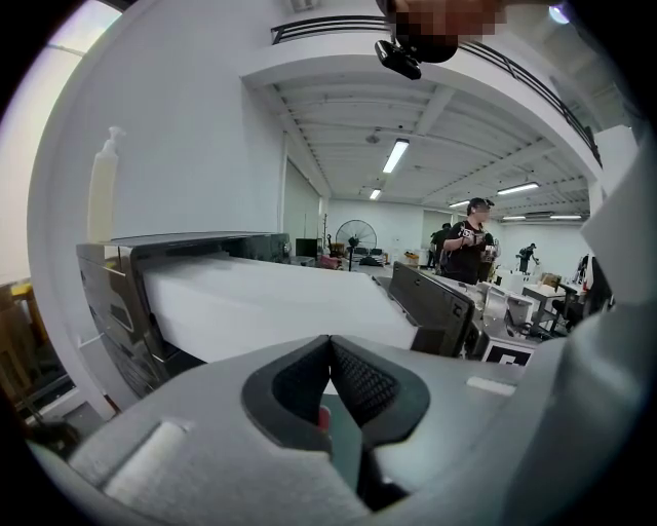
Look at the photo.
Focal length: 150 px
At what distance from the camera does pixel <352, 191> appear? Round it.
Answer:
From the viewpoint of this photo, pixel <352, 191> is 15 ft away.
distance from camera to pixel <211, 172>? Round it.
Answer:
From the lens, pixel <211, 172> is about 3 ft away.
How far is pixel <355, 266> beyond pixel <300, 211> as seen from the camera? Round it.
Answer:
Relative to the camera, pixel <355, 266> is deeper than pixel <300, 211> by 6 ft.
